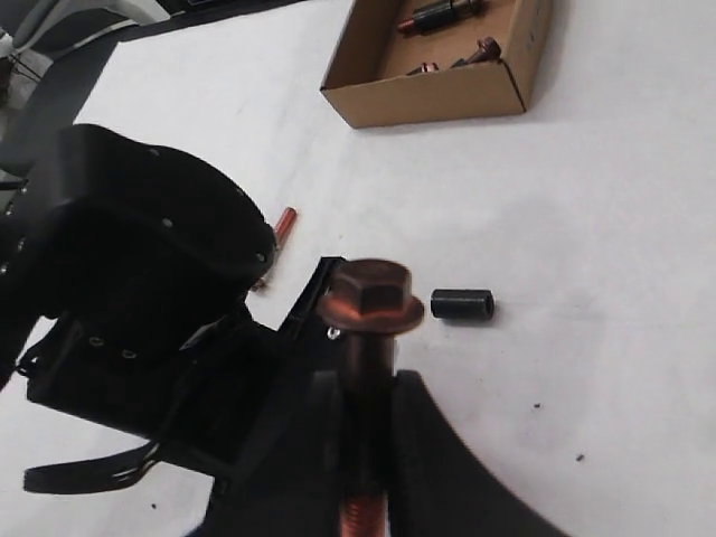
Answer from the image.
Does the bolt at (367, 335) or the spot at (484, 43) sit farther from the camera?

That's the spot at (484, 43).

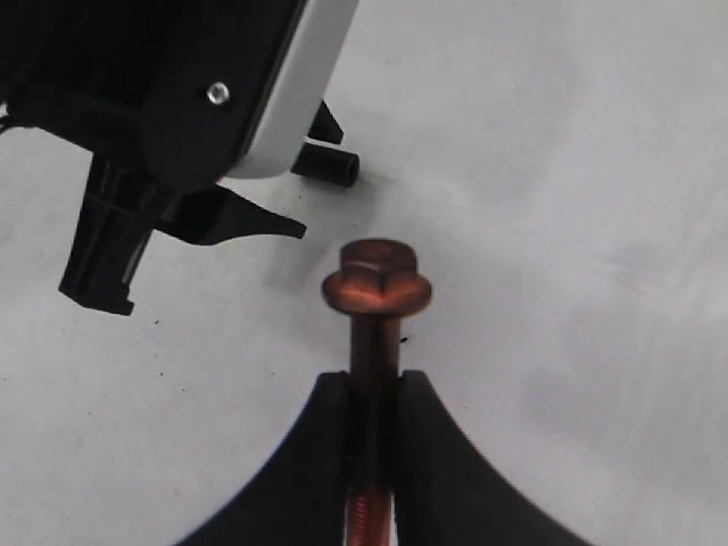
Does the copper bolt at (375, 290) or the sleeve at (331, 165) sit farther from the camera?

That's the sleeve.

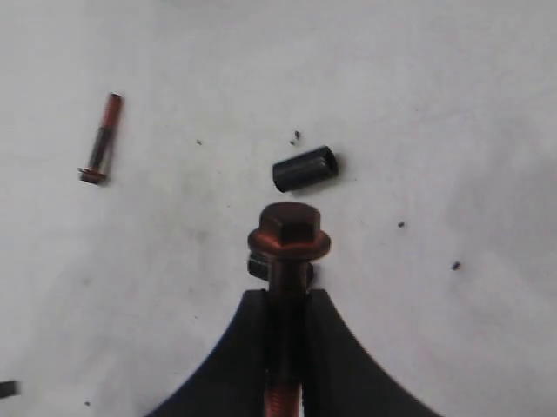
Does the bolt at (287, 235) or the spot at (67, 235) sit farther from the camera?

That's the spot at (67, 235).

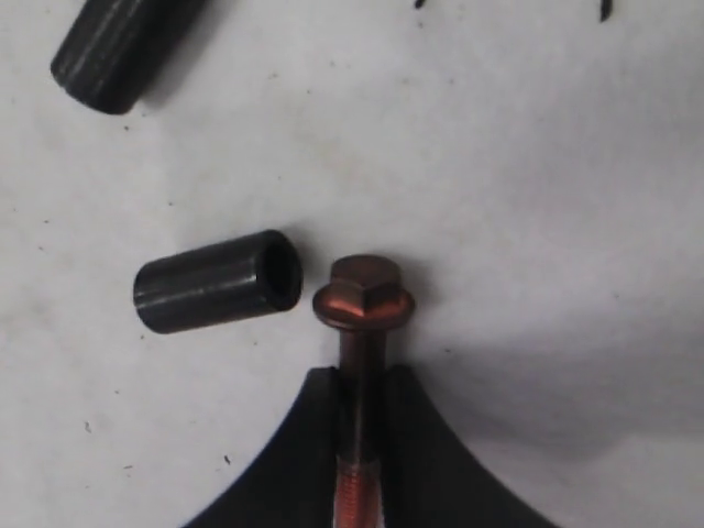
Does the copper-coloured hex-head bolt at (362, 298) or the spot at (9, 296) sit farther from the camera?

That's the spot at (9, 296).

